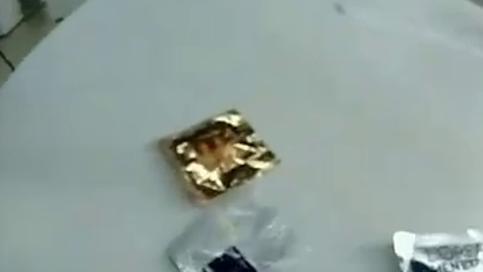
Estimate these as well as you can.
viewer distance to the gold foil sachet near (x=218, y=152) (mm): 187
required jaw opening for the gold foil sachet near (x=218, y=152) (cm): 5.8
